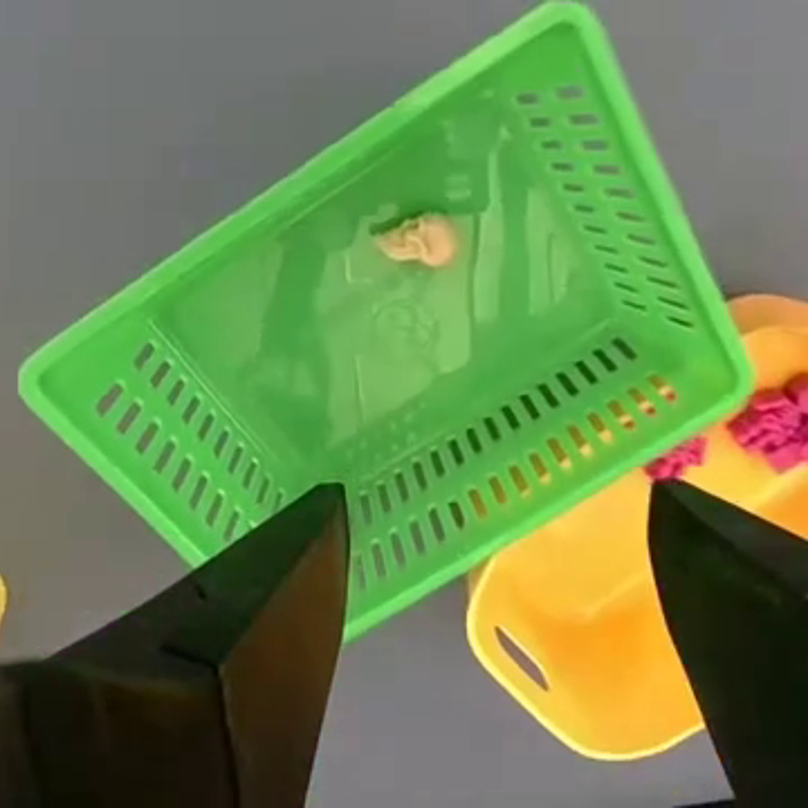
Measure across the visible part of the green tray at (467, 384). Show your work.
Actual size ≈ 14.9 cm
Opposite edges: (156, 527), (668, 186)
Apparent size = sqrt((668 - 156)^2 + (527 - 186)^2) = 615 px
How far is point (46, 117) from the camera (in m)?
0.20
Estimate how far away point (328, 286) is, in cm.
22.2
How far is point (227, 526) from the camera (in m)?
0.21
